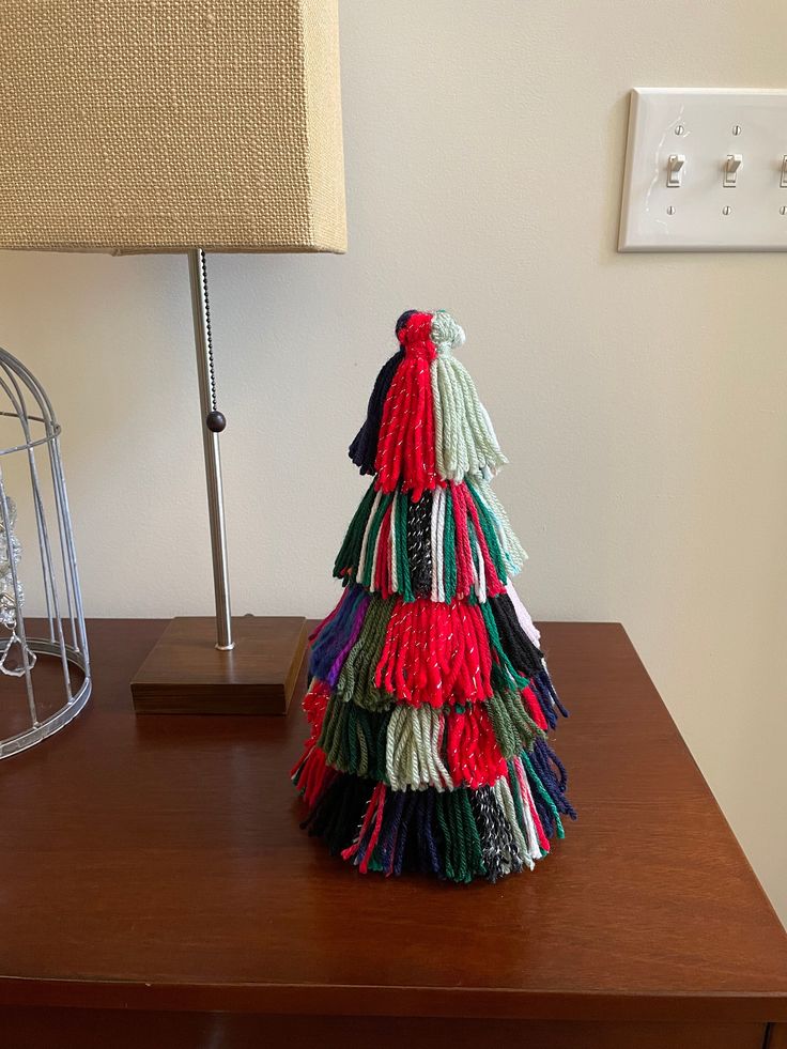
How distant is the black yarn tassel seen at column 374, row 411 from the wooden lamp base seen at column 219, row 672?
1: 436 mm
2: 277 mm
2
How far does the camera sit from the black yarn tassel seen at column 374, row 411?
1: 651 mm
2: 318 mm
1
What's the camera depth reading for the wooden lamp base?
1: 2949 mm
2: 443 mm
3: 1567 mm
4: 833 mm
4
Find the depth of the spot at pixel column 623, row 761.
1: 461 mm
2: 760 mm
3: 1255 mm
2
